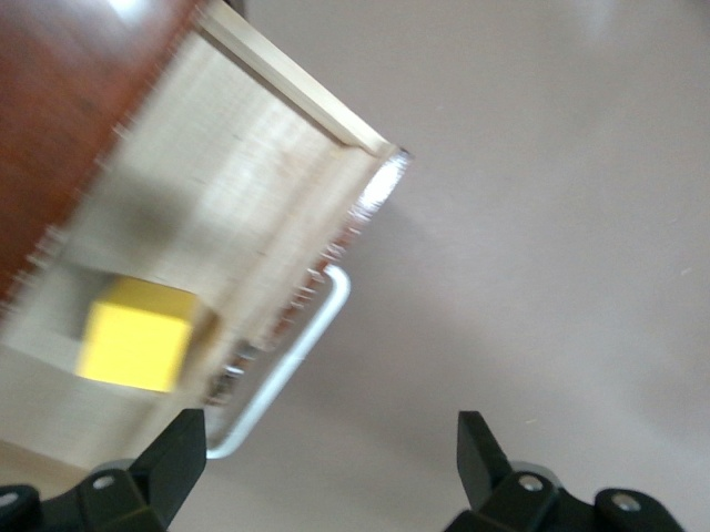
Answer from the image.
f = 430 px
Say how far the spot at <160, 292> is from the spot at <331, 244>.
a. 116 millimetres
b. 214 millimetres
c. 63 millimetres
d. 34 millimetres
a. 116 millimetres
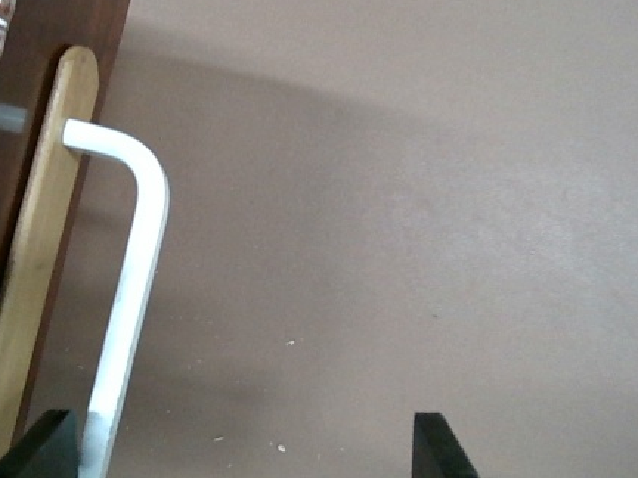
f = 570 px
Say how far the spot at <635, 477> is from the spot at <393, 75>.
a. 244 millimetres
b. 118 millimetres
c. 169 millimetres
a. 244 millimetres
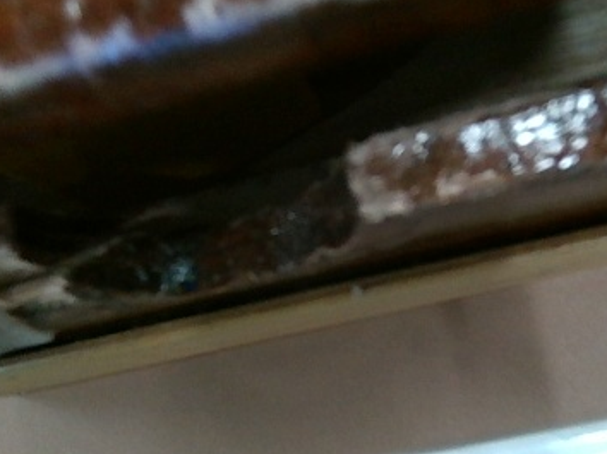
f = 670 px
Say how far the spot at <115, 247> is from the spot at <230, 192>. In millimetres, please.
16 millimetres.
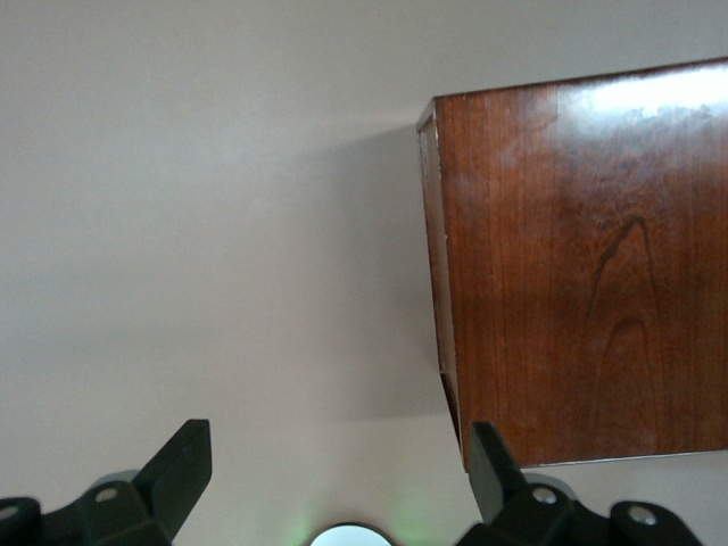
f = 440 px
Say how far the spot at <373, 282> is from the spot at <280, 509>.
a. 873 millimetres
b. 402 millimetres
b. 402 millimetres
